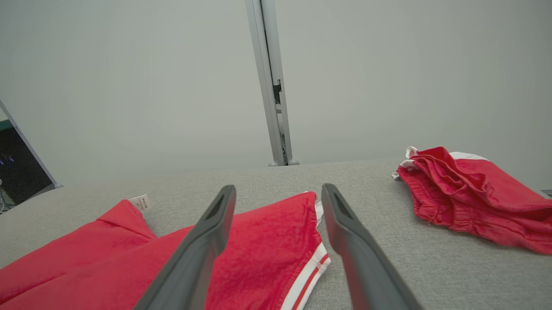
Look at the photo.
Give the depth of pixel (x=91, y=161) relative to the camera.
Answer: Close to 31.1in.
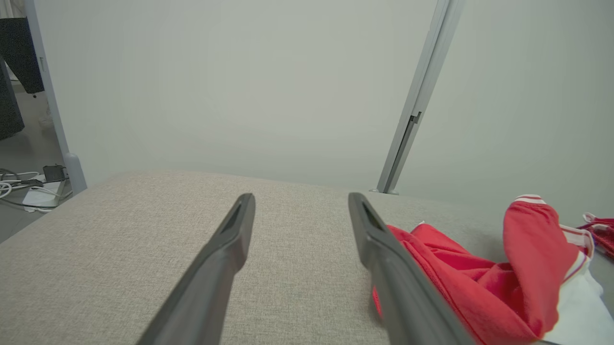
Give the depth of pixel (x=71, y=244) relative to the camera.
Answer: Close to 9.5in.
